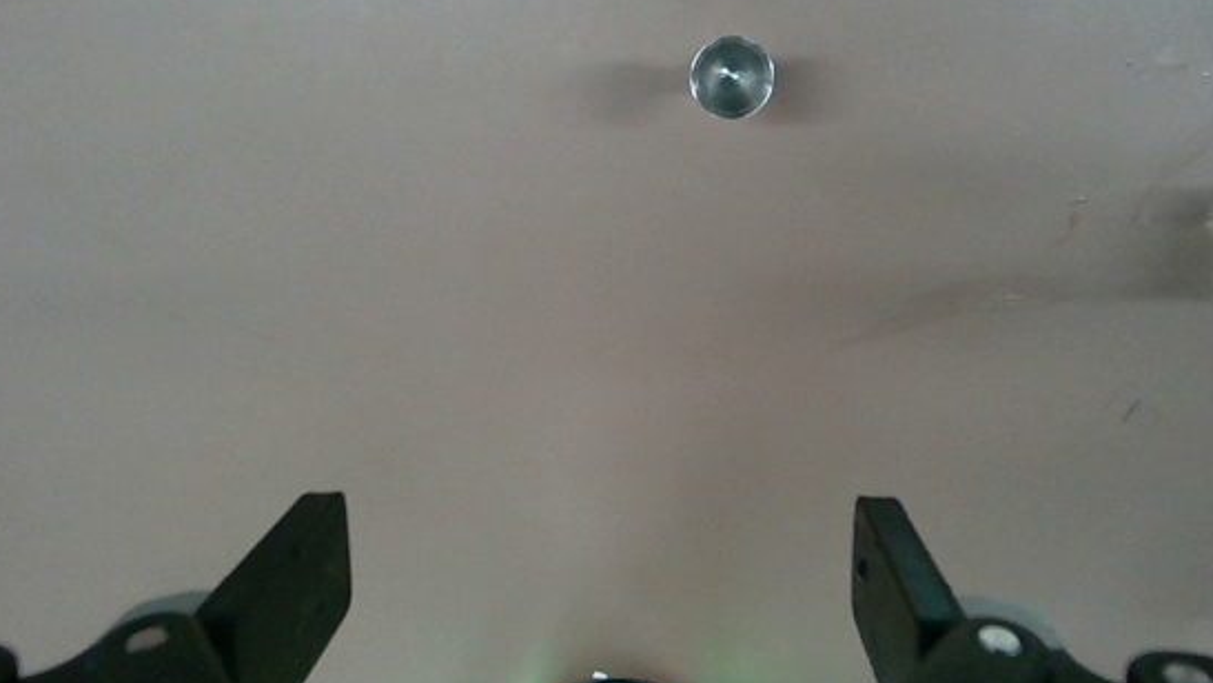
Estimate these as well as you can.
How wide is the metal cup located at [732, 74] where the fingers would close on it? around 5.0 cm
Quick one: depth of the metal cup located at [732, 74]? around 50.5 cm
